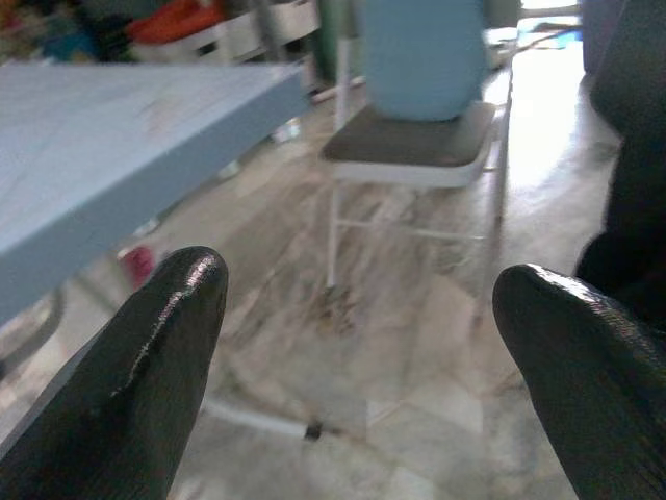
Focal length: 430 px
Query: what is the distance from camera to the spot at pixel [420, 171] minus the distance to the spot at pixel [34, 242]
Result: 0.567 m
Query: what is the distance from camera to the spot at pixel [331, 323] minus the distance to the spot at pixel [130, 311]
Result: 1.041 m
Query: what is the distance from camera to the spot at pixel [200, 481] minus the distance to the spot at pixel [134, 365]
Result: 0.822 m
Query: Guess how far the spot at pixel [225, 445] is from the lens.
Result: 0.929 m
Query: Determine the distance from the spot at pixel [420, 171] to the spot at pixel [134, 365].
Result: 0.828 m
